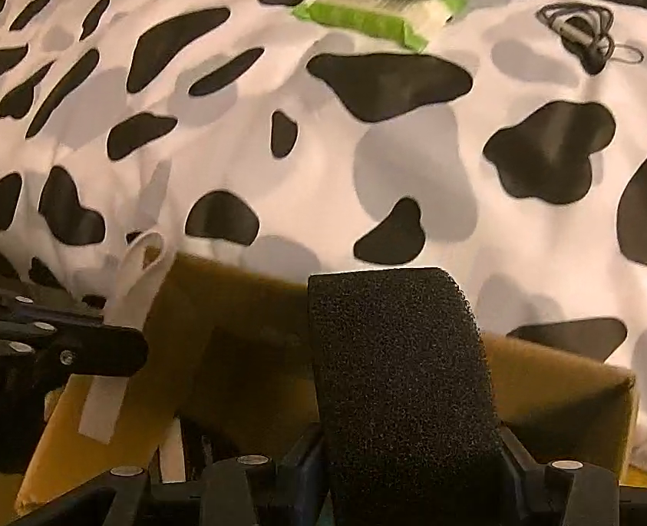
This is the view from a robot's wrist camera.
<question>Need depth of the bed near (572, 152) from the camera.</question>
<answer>Its depth is about 27.1 centimeters.</answer>
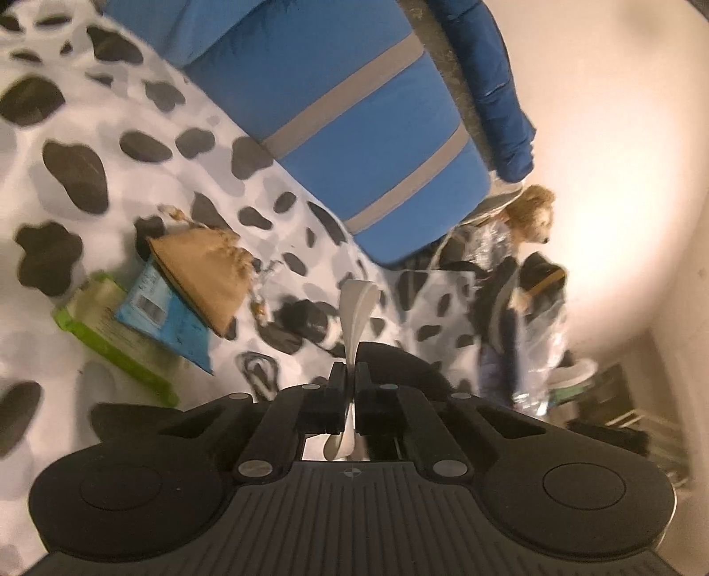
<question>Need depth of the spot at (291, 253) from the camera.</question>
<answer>Its depth is about 46.1 centimeters.</answer>
